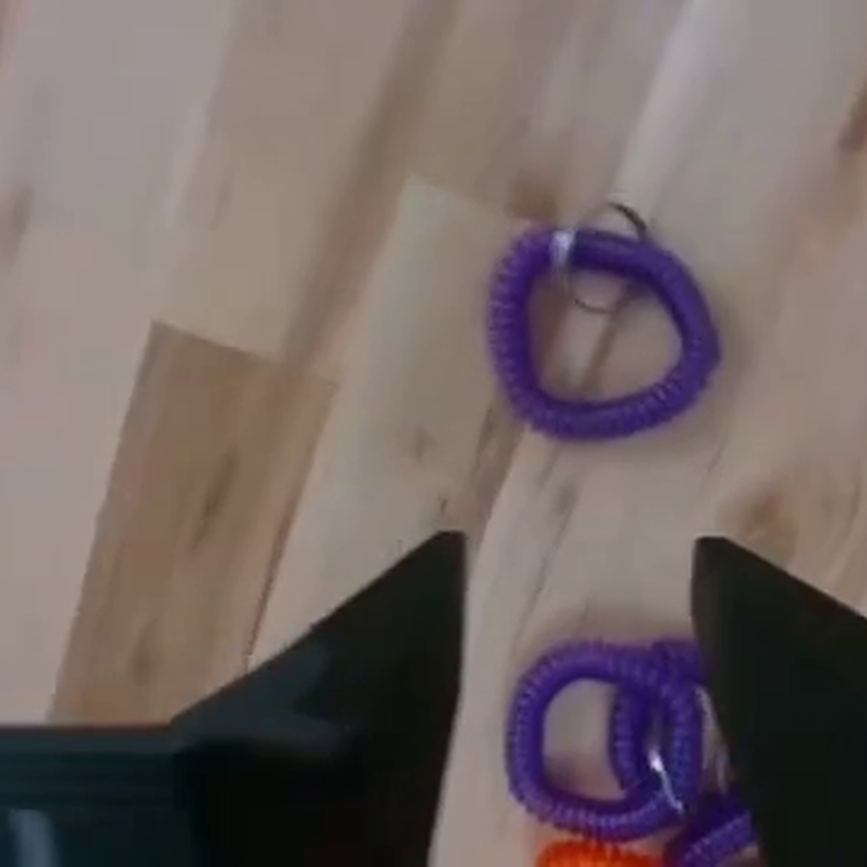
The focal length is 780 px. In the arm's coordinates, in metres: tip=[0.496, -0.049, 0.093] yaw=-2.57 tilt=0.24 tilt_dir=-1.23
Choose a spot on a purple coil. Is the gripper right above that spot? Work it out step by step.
Purple coil: at (617, 417)
Where the gripper would land: (549, 485)
Error right in the image ≈ 0.015 m
Error up in the image ≈ 0.016 m
Image right, in the arm's axes = (cos(yaw), sin(yaw)) = (cos(-2.57), sin(-2.57)) = (-0.841, -0.541)
Image up, in the arm's axes = (-sin(yaw), cos(yaw)) = (0.541, -0.841)
Move = error right · image right + error up · image up = 0.015 · (-0.841, -0.541) + 0.016 · (0.541, -0.841) = (-0.004, -0.022) m
New position = tip + move = (0.496, -0.049) + (-0.004, -0.022) = (0.492, -0.071) m
Distance to move = √((-0.004)² + (-0.022)²) = 0.022 m
Lined up (within 0.02 m)? 0.022 ≥ 0.02, so no
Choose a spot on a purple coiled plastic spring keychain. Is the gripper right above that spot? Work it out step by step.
Purple coiled plastic spring keychain: at (653, 675)
Where the gripper would land: (549, 485)
Error right in the image ≈ 0.024 m
Error up in the image ≈ -0.045 m
Image right, in the arm's axes = (cos(yaw), sin(yaw)) = (cos(-2.57), sin(-2.57)) = (-0.841, -0.541)
Image up, in the arm's axes = (-sin(yaw), cos(yaw)) = (0.541, -0.841)
Move = error right · image right + error up · image up = 0.024 · (-0.841, -0.541) + (-0.045) · (0.541, -0.841) = (-0.045, 0.025) m
New position = tip + move = (0.496, -0.049) + (-0.045, 0.025) = (0.451, -0.024) m
Distance to move = √((-0.045)² + 0.025²) = 0.051 m
Lined up (within 0.02 m)? 0.051 ≥ 0.02, so no
